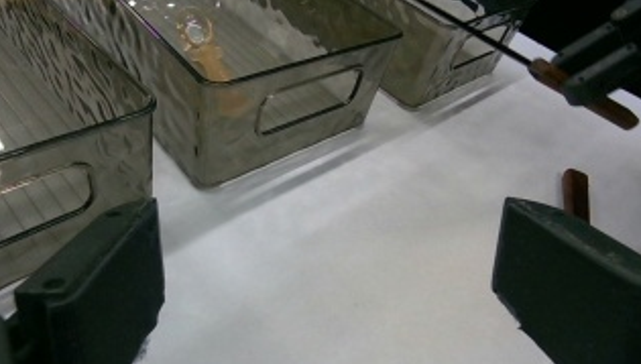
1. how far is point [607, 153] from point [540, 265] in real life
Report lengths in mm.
~384 millimeters
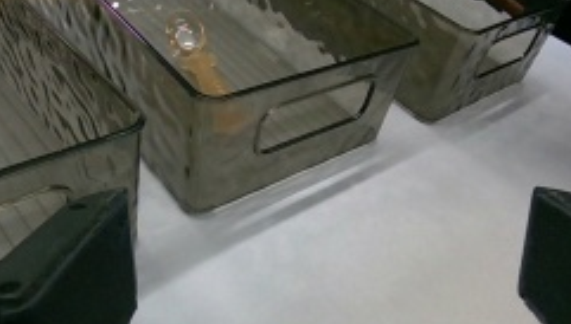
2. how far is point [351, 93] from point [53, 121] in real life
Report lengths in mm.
~190 millimeters
